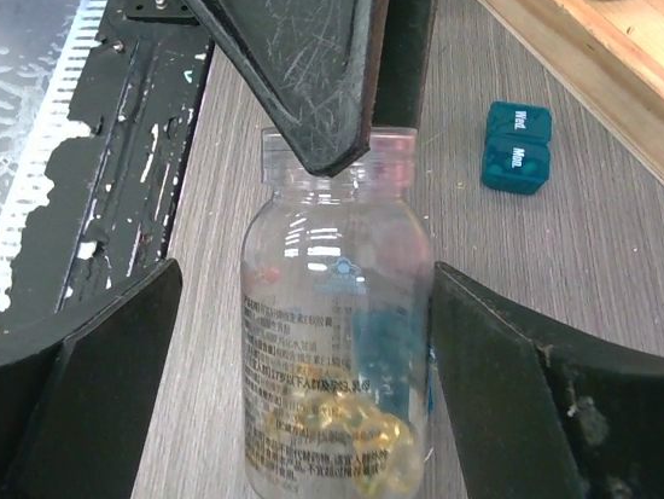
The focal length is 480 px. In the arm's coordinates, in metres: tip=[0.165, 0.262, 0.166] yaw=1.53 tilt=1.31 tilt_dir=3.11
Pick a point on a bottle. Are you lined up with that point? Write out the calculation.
Bottle: at (337, 318)
Where the gripper would land if it went straight down: (299, 271)
Offset right in the picture ≈ 0.010 m
Offset up in the picture ≈ -0.025 m
Picture right, in the arm's axes = (cos(yaw), sin(yaw)) = (cos(1.53), sin(1.53)) = (0.041, 0.999)
Picture up, in the arm's axes = (-sin(yaw), cos(yaw)) = (-0.999, 0.041)
Move = offset right × picture right + offset up × picture up = 0.010 × (0.041, 0.999) + (-0.025) × (-0.999, 0.041) = (0.025, 0.009) m
Target = tip + move = (0.165, 0.262) + (0.025, 0.009) = (0.190, 0.271) m
Distance to move = √(0.025² + 0.009²) = 0.027 m
Lined up (within 0.02 m)? 0.027 ≥ 0.02, so no
